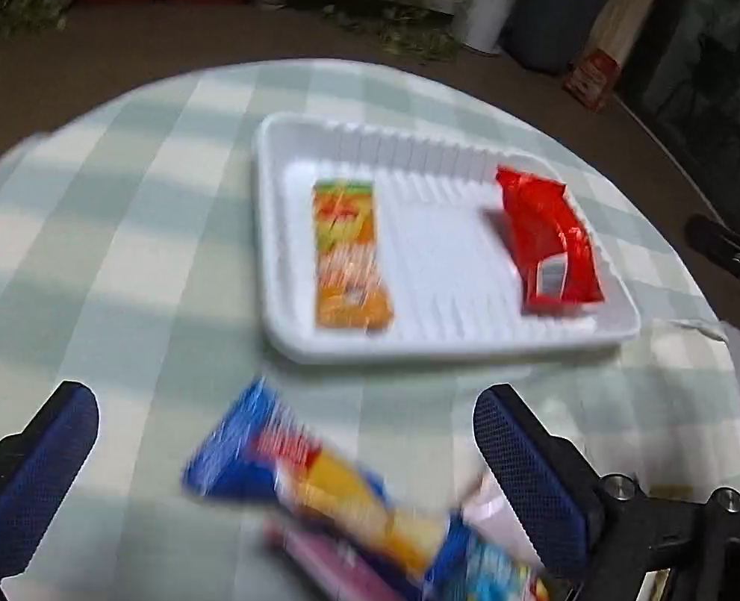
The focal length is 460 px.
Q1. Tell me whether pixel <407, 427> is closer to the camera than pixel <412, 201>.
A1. Yes.

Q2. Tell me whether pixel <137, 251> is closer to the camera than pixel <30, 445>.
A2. No.

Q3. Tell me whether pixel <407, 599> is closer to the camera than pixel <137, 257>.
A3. Yes.

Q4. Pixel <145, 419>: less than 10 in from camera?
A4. Yes.

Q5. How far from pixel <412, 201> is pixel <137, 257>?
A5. ~7.8 in.

